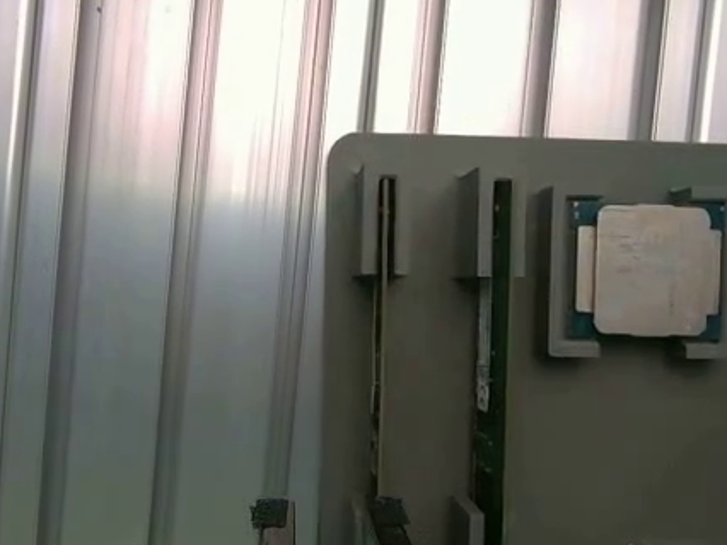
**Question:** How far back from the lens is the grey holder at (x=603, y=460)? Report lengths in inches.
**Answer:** 9.5 in

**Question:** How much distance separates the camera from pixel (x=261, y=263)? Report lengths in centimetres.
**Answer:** 23.7 cm

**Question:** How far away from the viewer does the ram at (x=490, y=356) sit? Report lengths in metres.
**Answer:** 0.218 m

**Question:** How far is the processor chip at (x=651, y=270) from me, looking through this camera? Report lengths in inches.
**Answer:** 9.1 in

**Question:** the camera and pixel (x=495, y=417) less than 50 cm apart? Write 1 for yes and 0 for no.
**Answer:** 1

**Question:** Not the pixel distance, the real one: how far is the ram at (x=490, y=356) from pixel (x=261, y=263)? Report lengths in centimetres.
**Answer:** 8.4 cm

